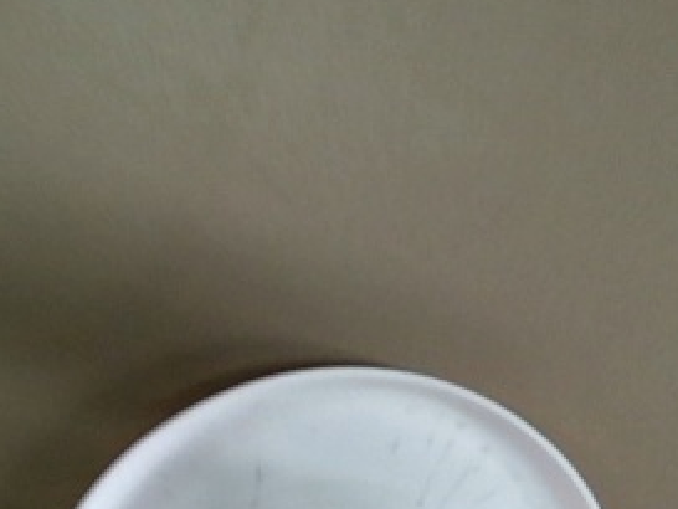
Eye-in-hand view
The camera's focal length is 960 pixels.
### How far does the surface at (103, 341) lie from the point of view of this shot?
28.1 cm

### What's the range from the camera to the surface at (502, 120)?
29.2 cm

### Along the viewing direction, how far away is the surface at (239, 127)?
28.1 cm

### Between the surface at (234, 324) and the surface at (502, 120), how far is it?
10.0 cm

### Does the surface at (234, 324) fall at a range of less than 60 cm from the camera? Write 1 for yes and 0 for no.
1

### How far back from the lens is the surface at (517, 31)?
28.9 cm

